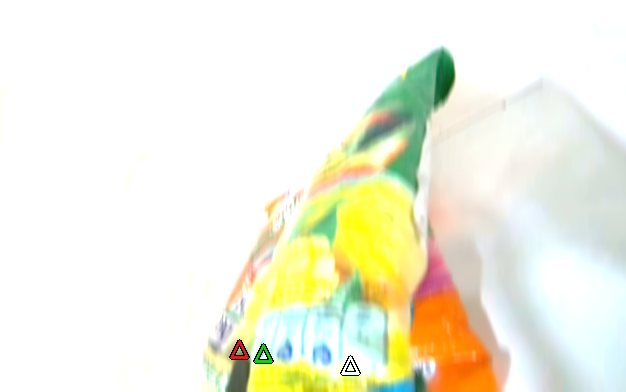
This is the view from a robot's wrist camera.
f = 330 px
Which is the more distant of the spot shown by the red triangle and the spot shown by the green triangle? The spot shown by the red triangle.
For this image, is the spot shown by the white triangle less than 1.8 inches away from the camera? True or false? False.
